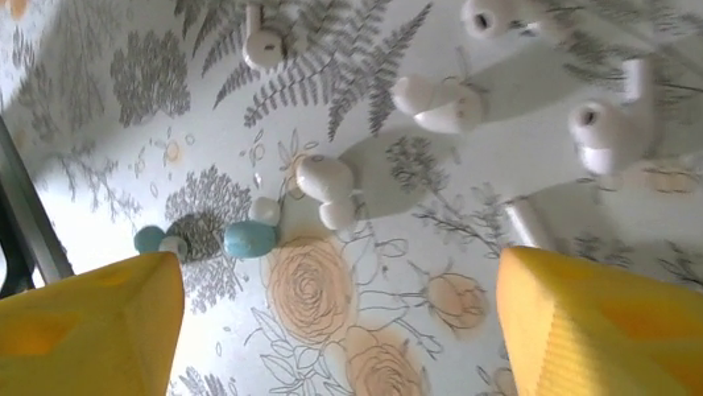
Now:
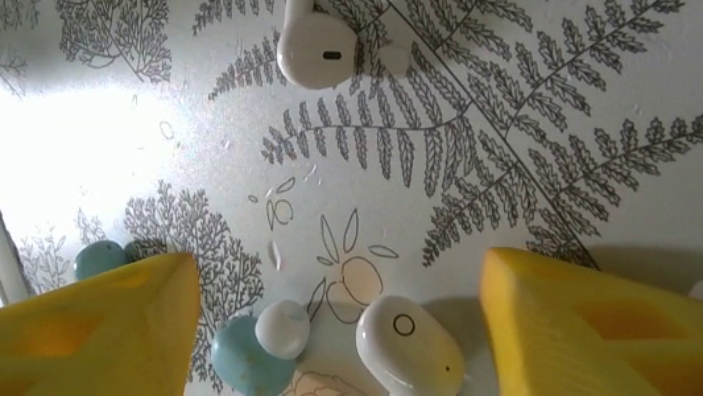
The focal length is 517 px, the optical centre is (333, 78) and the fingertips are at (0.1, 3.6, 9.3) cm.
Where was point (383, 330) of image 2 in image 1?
[306, 162]
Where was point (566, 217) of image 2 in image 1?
[381, 83]
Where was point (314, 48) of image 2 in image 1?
[260, 45]
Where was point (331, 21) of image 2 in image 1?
[268, 34]
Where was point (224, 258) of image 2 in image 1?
[229, 200]
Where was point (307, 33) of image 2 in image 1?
[256, 38]
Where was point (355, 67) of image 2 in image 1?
[283, 55]
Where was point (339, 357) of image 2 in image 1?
[298, 221]
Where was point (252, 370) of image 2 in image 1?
[247, 235]
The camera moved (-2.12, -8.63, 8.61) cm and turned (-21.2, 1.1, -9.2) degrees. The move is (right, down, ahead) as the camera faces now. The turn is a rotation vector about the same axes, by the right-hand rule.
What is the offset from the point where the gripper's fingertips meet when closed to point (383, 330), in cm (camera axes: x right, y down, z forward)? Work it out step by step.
Same point in image 1: (306, 162)
Lens distortion: small
Without the rotation = (306, 162) rotated by (21.2, -1.1, 9.2) degrees = (298, -37)
Shift in y = -37 - 330 = -367 px
Pixels from centre = -37 - 78 = -115 px
Depth = (focal length * move down - pixels from centre * move ahead) / shift = (517 * (-8.63) - (-115) * 8.61) / (-367) = (-4461.71 - (-990.15)) / (-367) = -3471.56 / (-367) = 9.5 cm
Right of the camera = (x - centre x) * depth / focal length = (383 - 333) * 9.5 / 517 = 0.9 cm
Down from the camera = (y - centre y) * depth / focal length = (330 - 78) * 9.5 / 517 = 4.6 cm
Offset = (right, down, depth) - fingertips = (0.9, 4.6, 9.5) - (0.1, 3.6, 9.3) = (0.8, 1.0, 0.2) cm
Between the fingers? maybe
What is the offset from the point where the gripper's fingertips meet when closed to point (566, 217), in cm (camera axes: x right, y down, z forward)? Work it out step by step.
Same point in image 1: (381, 83)
Lens distortion: small
Without the rotation = (381, 83) rotated by (21.2, -1.1, 9.2) degrees = (388, -108)
Shift in y = -108 - 217 = -325 px
Pixels from centre = -108 - 78 = -186 px
Depth = (focal length * move down - pixels from centre * move ahead) / shift = (517 * (-8.63) - (-186) * 8.61) / (-325) = (-4461.71 - (-1601.46)) / (-325) = -2860.25 / (-325) = 8.8 cm
Right of the camera = (x - centre x) * depth / focal length = (566 - 333) * 8.8 / 517 = 4.0 cm
Down from the camera = (y - centre y) * depth / focal length = (217 - 78) * 8.8 / 517 = 2.4 cm
Offset = (right, down, depth) - fingertips = (4.0, 2.4, 8.8) - (0.1, 3.6, 9.3) = (3.9, -1.2, -0.5) cm
Between the fingers? maybe
